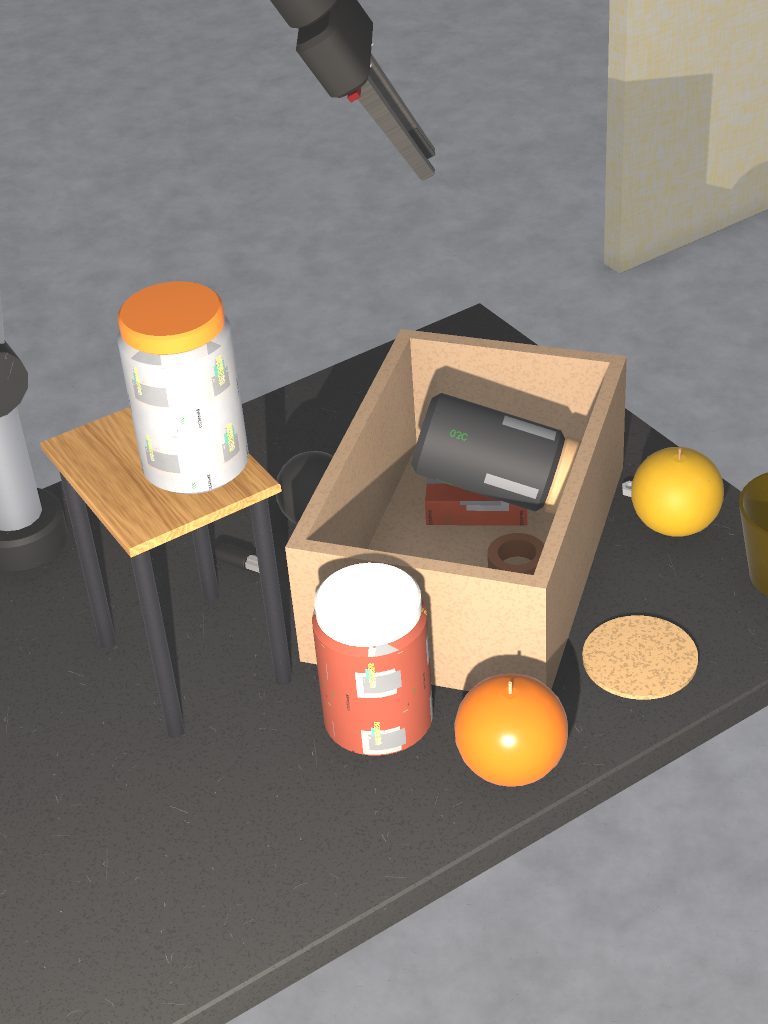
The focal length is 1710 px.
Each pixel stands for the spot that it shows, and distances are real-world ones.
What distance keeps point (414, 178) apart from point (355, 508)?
204.2 centimetres

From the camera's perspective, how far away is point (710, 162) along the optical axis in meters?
3.00

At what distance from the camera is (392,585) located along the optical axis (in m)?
1.23

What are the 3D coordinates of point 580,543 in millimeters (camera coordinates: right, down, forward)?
(155, 25, 1354)

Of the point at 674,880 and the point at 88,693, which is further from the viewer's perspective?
the point at 674,880

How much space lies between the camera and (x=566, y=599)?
132.7cm

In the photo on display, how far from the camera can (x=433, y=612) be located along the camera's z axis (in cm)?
128.1

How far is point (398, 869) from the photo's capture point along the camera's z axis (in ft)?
3.92

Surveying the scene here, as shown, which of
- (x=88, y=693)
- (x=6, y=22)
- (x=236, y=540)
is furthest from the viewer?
(x=6, y=22)

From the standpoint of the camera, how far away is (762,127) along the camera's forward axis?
303.4 centimetres

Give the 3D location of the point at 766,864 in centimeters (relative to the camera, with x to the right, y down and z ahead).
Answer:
(45.0, 41.5, 201.4)

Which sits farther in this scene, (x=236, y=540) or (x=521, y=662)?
(x=236, y=540)

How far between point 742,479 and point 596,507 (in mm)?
1215

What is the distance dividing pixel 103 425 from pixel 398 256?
1.90 metres

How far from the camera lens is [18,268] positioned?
317.1cm

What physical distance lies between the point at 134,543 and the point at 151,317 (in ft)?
0.51

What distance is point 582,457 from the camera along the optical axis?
134.5 centimetres
